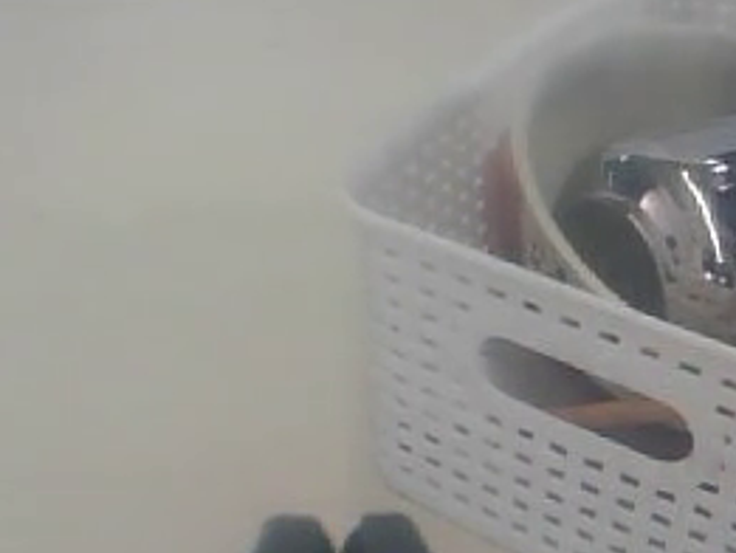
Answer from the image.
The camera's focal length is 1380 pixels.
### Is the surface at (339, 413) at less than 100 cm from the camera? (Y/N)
Y

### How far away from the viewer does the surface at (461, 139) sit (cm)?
38.0

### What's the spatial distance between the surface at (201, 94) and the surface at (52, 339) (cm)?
19.3

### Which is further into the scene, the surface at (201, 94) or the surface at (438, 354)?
surface at (201, 94)

